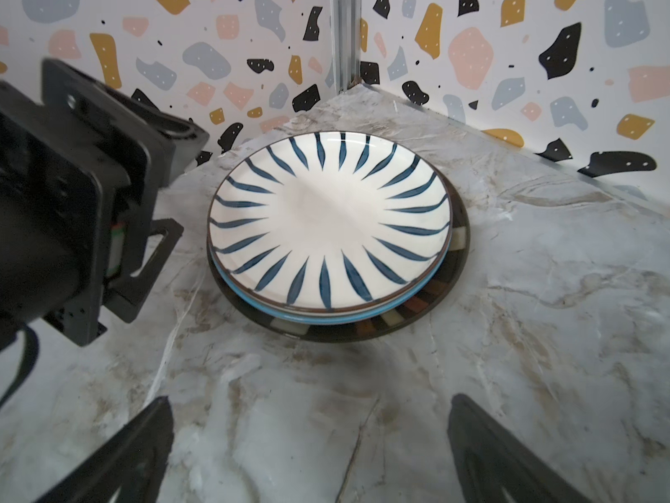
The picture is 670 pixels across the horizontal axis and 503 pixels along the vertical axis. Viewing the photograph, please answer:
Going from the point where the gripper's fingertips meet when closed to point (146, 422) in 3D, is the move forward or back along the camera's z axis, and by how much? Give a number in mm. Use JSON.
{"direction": "back", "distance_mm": 19}

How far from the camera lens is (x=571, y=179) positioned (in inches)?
11.96

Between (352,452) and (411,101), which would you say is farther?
(411,101)

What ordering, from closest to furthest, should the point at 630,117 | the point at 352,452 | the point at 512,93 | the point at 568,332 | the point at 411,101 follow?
the point at 352,452
the point at 568,332
the point at 630,117
the point at 512,93
the point at 411,101

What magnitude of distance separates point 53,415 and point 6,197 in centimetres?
17.3

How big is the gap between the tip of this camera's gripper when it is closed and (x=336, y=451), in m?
0.10

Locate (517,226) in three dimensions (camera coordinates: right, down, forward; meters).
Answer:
(0.163, -0.021, 0.269)

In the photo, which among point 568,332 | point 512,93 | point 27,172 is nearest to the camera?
point 27,172

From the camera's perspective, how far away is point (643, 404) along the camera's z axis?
0.602ft

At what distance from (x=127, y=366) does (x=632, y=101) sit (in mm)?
484

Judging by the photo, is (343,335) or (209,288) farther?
(209,288)

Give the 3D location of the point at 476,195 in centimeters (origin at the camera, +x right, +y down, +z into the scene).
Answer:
(14.1, -5.3, 29.6)

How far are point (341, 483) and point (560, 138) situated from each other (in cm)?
38.5

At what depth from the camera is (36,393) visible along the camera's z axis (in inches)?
7.49

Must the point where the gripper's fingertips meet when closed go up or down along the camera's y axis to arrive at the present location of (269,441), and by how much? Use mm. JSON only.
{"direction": "down", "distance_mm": 59}

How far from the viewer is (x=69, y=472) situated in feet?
0.53

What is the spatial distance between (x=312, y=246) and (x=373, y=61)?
38.0 cm

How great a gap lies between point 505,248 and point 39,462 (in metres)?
0.37

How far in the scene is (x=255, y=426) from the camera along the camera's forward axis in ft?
0.58

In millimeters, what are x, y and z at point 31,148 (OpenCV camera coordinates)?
(-110, -35, 92)

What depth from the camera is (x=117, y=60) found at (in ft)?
0.97

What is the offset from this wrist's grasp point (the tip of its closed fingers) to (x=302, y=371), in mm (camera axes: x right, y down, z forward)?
(-14, 28, 102)

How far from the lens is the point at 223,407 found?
7.17 inches

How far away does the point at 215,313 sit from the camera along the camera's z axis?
22.5 centimetres

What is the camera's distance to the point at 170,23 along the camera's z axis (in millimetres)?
312

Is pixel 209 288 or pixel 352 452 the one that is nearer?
pixel 352 452

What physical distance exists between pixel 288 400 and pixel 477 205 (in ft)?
0.78
